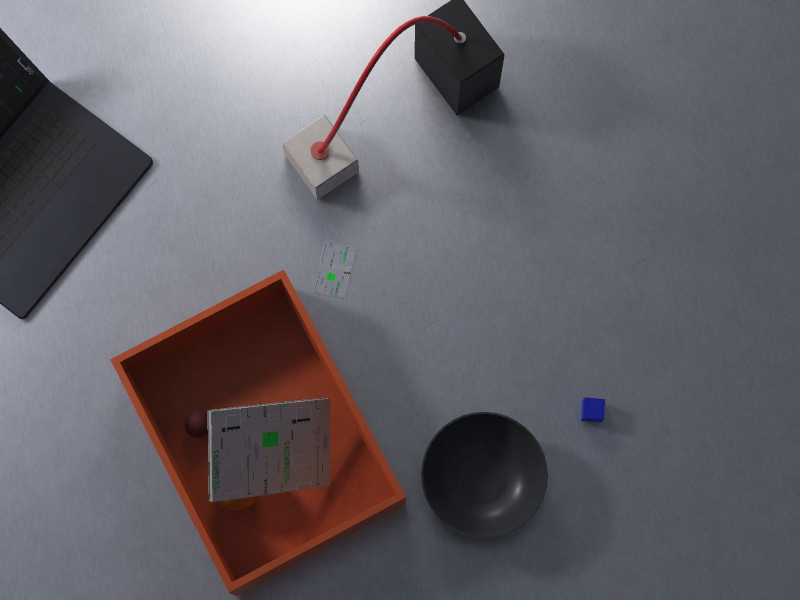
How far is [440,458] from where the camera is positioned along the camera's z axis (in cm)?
271.8

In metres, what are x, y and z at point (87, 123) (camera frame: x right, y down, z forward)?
(-0.514, -0.290, 2.848)

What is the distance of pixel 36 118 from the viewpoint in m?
2.849

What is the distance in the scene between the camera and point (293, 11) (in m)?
2.903

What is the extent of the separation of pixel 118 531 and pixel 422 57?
903 millimetres

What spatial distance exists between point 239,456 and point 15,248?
52.7 cm

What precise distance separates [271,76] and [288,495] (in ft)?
2.286

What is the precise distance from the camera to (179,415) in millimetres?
2754

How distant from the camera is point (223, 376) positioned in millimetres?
2767

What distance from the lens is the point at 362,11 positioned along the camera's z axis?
2903 millimetres

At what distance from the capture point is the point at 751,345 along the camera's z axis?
278.1 cm

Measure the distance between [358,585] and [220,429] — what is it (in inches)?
13.27

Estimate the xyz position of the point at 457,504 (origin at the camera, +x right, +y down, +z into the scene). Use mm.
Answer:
(90, 321, 2717)

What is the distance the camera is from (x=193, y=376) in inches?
108.94
